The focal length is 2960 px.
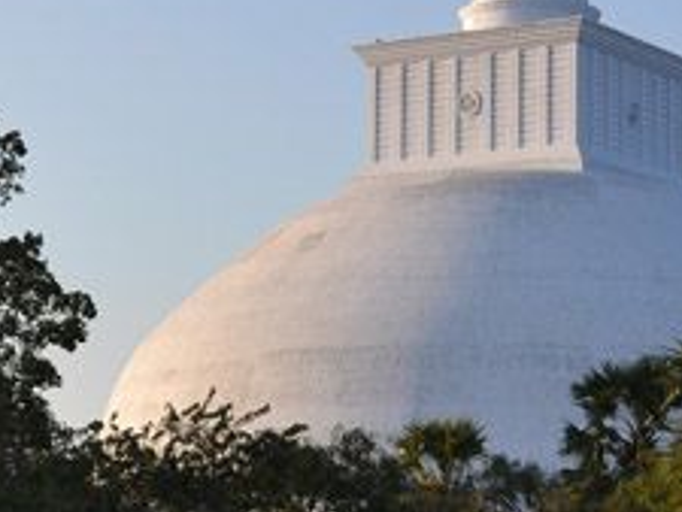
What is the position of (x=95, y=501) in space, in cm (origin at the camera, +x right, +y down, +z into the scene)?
(-492, 492, 5913)

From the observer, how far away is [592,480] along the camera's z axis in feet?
202

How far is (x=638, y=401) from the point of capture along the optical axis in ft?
203

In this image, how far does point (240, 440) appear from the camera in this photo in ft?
205

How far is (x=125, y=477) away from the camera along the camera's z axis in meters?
60.7

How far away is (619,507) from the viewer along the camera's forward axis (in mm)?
52913

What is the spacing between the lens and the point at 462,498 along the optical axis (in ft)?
209

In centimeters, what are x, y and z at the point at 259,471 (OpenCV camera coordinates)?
(-171, 448, 6162)

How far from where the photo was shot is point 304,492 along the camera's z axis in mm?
61040

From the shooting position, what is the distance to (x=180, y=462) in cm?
6176

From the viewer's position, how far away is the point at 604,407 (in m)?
62.9
